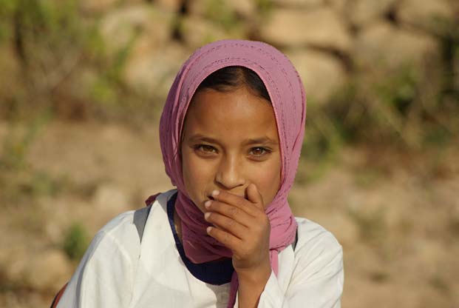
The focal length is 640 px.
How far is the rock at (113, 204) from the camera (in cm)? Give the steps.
Endpoints: (91, 201), (129, 201)
Real span ≈ 27.6 cm
Span in pixels = 129 - 91 = 38 px
Depth = focal length · real span / span in pixels = 640 · 27.6 / 38 = 464.8 cm
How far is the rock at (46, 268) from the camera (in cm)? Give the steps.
Endpoints: (26, 270), (72, 270)
Real span ≈ 27.1 cm
Span in pixels = 72 - 26 = 46 px
Depth = focal length · real span / span in pixels = 640 · 27.1 / 46 = 377.0 cm
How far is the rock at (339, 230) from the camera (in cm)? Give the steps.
Endpoints: (319, 212), (354, 244)
Real span ≈ 34.5 cm
Span in pixels = √((354 - 319)² + (244 - 212)²) = 47 px
Depth = focal length · real span / span in pixels = 640 · 34.5 / 47 = 469.8 cm
